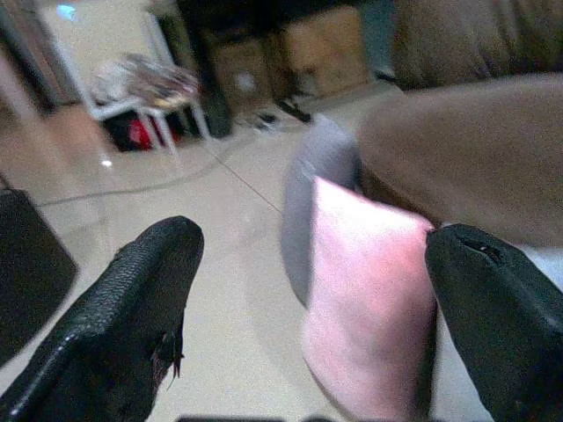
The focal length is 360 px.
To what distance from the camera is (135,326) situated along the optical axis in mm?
64

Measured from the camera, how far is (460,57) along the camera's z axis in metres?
0.724

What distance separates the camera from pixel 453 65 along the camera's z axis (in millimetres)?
728

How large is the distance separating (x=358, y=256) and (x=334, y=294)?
89 mm

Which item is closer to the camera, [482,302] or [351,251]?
[482,302]

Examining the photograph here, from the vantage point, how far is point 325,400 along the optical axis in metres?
0.660

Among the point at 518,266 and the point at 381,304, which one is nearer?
the point at 518,266

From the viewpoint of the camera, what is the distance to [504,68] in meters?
0.739

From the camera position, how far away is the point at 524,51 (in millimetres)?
718

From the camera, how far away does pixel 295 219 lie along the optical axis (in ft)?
2.373

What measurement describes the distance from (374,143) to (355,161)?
45 millimetres

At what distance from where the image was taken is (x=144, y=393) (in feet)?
0.224

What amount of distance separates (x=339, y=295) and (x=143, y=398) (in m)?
0.494

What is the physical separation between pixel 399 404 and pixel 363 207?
0.289 metres

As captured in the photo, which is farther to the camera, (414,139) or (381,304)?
(414,139)

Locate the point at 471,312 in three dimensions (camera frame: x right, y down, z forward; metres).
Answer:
(0.042, 0.023, 0.079)

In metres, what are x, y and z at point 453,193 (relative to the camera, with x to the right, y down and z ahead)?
(0.217, -0.020, 0.459)

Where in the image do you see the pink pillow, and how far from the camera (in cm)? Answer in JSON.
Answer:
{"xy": [369, 299], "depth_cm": 48.5}
